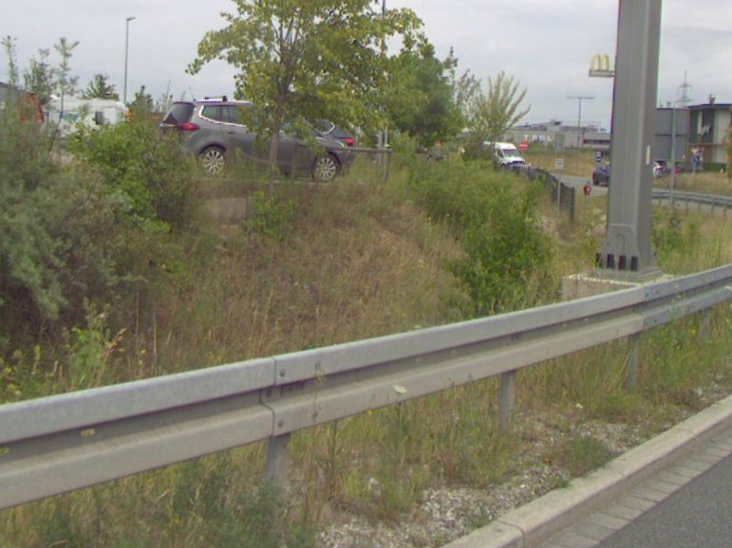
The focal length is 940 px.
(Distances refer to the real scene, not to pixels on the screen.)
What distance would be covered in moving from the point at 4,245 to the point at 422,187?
10.7m

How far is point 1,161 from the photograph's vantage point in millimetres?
8719

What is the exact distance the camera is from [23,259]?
8.08 meters

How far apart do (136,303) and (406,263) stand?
5612 millimetres

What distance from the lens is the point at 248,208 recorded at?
15388 mm

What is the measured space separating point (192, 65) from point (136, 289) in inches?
185

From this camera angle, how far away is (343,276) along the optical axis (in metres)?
14.0

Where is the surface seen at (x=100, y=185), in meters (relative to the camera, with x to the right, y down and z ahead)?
(-3.08, -0.98, 10.60)

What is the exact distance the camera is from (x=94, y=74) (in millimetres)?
57521

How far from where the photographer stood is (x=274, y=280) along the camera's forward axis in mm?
13251

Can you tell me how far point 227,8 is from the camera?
14067mm

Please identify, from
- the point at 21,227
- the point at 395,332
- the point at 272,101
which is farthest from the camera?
the point at 272,101

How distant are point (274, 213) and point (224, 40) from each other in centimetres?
284

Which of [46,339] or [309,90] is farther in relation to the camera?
[309,90]

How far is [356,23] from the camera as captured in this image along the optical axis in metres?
13.7

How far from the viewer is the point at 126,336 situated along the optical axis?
10.1 m

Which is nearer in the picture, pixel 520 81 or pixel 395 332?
pixel 395 332

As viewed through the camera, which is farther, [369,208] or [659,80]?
[369,208]

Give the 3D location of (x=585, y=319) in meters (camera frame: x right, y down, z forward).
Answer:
(1.34, 0.26, 6.25)

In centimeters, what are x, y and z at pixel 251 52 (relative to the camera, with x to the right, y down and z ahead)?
(-187, -347, 1505)

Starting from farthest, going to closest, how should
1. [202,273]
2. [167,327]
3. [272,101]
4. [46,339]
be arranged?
[272,101], [202,273], [167,327], [46,339]

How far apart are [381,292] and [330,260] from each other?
2.92 feet

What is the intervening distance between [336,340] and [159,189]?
10.3 ft
